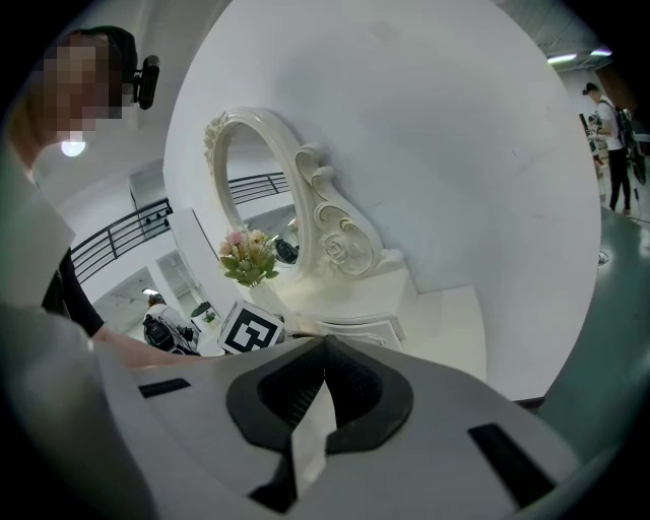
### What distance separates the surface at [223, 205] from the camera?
61.3 centimetres

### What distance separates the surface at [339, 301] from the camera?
33.8 centimetres

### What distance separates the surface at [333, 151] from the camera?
29.5 centimetres

